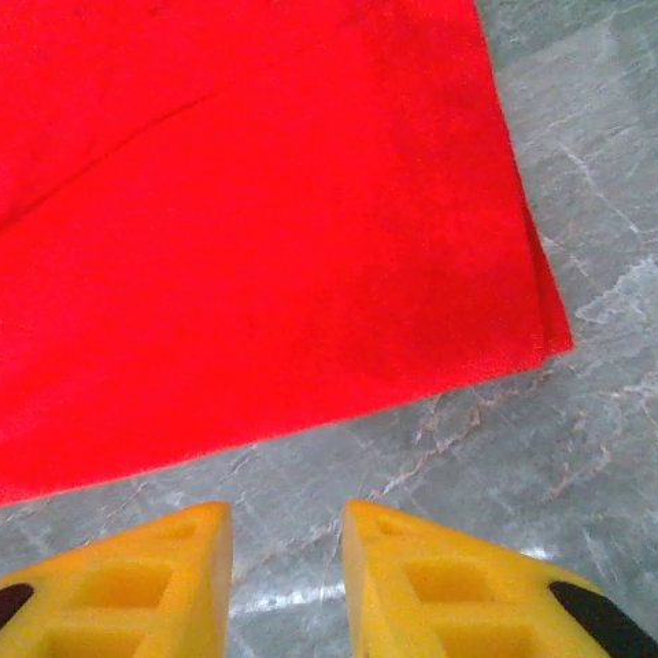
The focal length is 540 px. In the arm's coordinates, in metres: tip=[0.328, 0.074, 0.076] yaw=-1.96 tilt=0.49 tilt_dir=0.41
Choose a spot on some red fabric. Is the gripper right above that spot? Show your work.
Red fabric: pixel (152, 233)
Where the gripper would land: (363, 427)
Error right in the picture ~ -0.063 m
Error up in the picture ~ 0.053 m
Picture right, in the arm's axes = (cos(yaw), sin(yaw)) = (cos(-1.96), sin(-1.96)) = (-0.379, -0.925)
Picture up, in the arm's axes = (-sin(yaw), cos(yaw)) = (0.925, -0.379)
Move = error right * picture right + error up * picture up = -0.063 * (-0.379, -0.925) + 0.053 * (0.925, -0.379) = (0.073, 0.038) m
New position = tip + move = (0.328, 0.074) + (0.073, 0.038) = (0.401, 0.112) m
Length of the move = sqrt(0.073**2 + 0.038**2) = 0.082 m
Lined up (within 0.02 m)? 0.082 >= 0.02, so no
